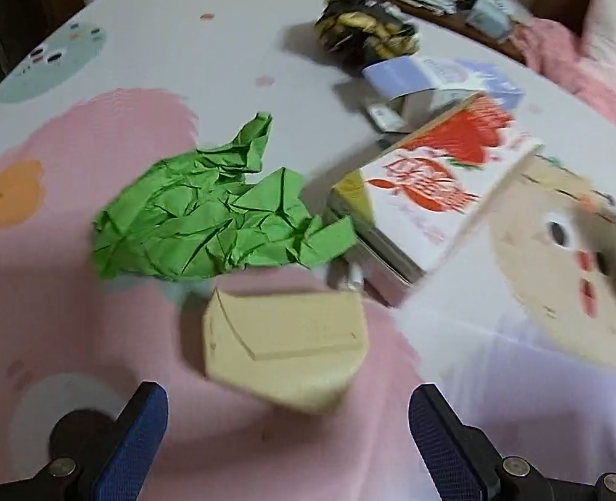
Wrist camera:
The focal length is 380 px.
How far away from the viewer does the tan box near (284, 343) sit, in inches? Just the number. 5.2
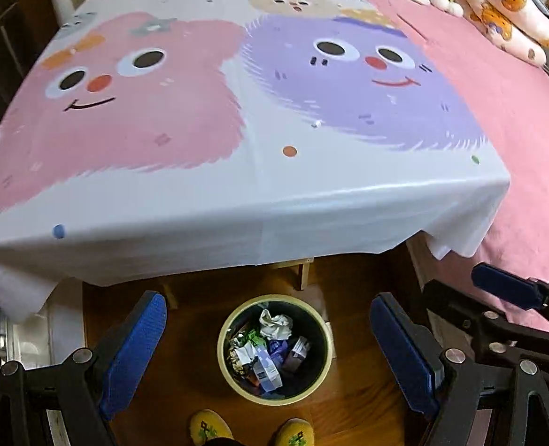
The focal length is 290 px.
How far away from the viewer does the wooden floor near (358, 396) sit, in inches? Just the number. 28.4
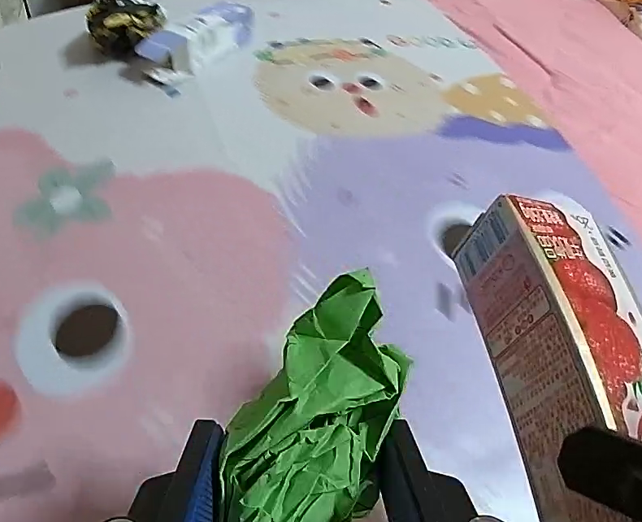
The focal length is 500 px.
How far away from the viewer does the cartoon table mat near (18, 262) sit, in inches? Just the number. 10.5
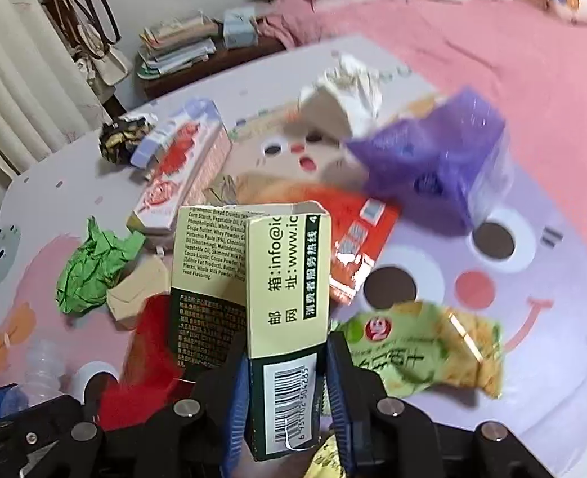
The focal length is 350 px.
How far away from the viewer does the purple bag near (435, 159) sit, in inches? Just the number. 9.1
